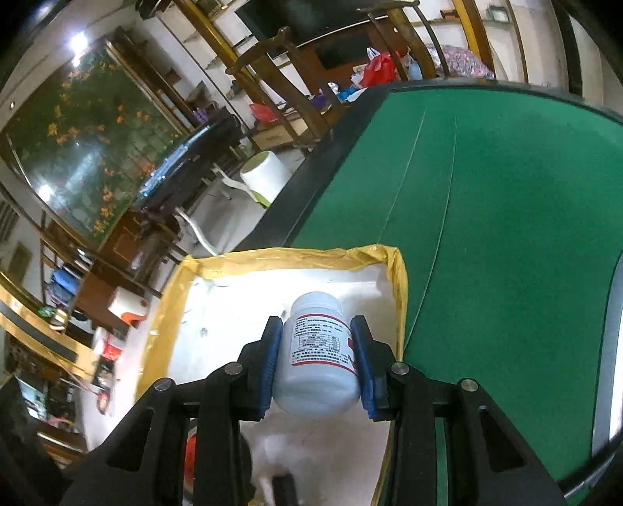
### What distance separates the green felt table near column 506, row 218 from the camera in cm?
~13.7 cm.

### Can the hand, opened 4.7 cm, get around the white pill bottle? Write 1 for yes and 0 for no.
1

